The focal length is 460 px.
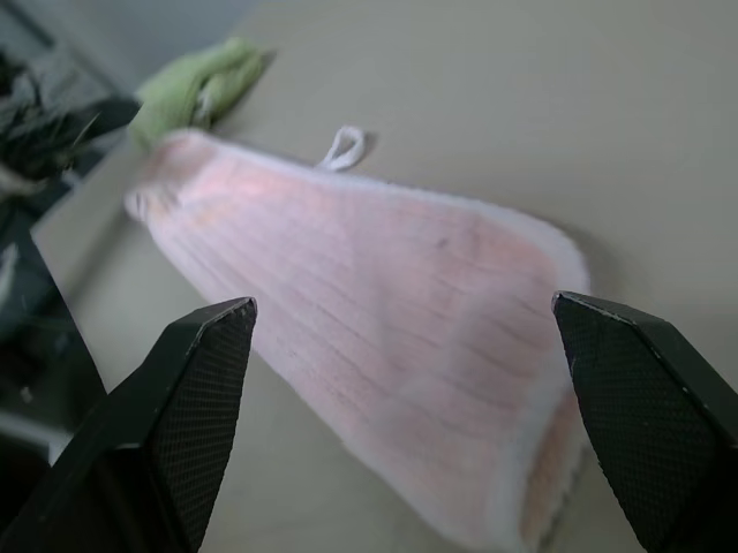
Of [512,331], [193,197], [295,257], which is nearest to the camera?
[512,331]

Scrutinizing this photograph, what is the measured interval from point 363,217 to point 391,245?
3.3 cm

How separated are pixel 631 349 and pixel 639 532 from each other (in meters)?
0.028

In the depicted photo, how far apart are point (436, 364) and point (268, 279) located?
0.424ft

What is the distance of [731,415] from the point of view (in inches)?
2.28

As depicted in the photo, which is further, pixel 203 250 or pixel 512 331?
pixel 203 250

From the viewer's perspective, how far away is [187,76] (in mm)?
505

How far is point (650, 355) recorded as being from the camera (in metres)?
0.068

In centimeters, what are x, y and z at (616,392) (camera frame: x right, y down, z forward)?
(4.3, 2.0, 7.6)

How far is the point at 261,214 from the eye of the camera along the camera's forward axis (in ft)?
1.029

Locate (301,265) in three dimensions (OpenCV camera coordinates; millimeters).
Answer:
(-34, -6, 254)

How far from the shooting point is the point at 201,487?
0.069m

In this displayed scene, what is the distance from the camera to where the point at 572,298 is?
0.095m

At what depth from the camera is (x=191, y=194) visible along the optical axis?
399 millimetres

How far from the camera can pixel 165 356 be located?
68mm

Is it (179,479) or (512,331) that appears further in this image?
(512,331)

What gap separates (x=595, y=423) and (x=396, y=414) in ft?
0.312

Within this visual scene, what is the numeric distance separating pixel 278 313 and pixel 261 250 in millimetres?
61

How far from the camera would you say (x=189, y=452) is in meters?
0.065

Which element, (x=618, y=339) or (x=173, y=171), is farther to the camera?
(x=173, y=171)

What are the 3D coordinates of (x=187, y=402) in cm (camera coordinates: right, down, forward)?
(-2.5, 1.8, 6.5)

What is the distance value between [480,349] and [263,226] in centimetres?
18.6

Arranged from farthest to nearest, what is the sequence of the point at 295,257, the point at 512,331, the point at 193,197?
the point at 193,197 > the point at 295,257 > the point at 512,331
